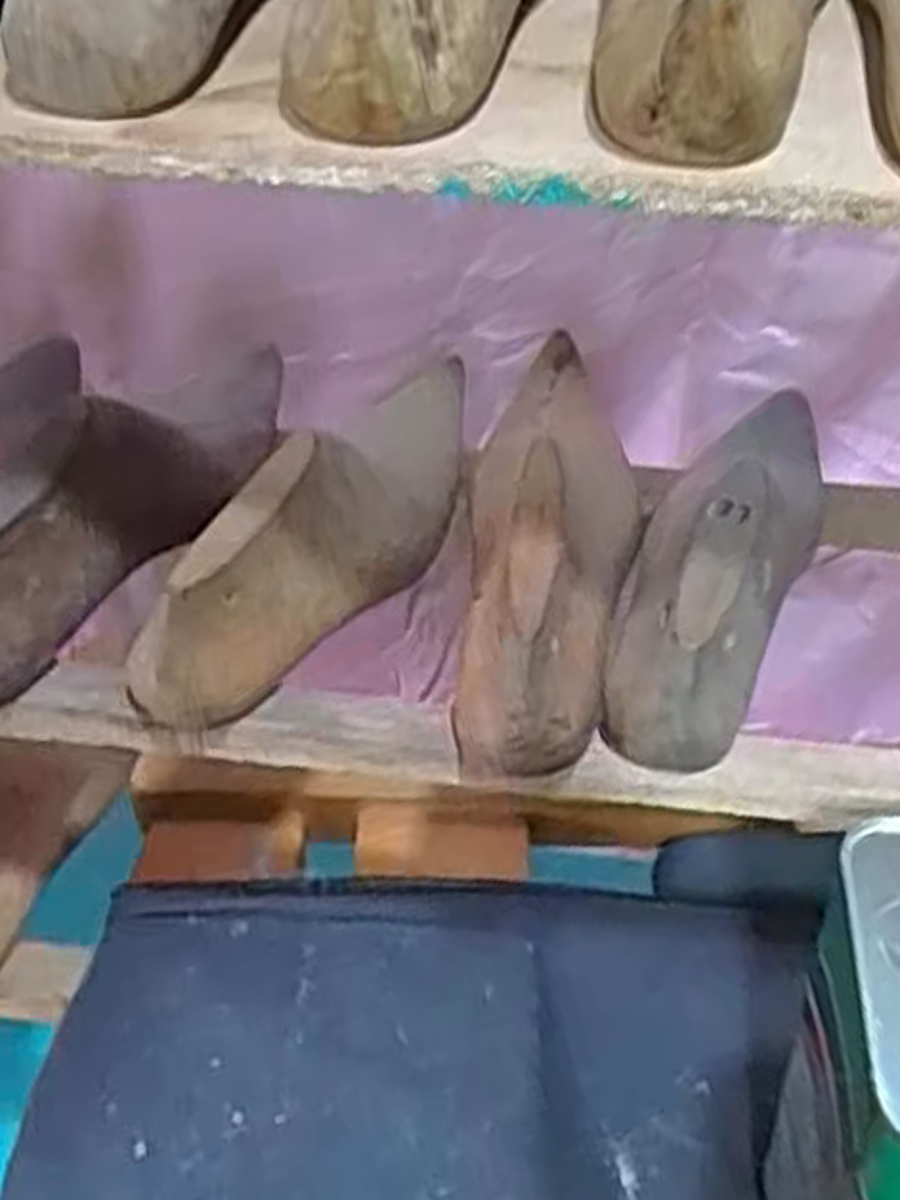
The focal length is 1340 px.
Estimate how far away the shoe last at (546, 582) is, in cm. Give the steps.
Opposite edges: (566, 330), (526, 775)
Physical size ≈ 18.9 cm
Apparent size = sqrt((566 - 526)^2 + (775 - 330)^2) = 447 px
Distance from the camera = focal length * physical size / apparent size = 1340 * 18.9 / 447 = 56.7 cm
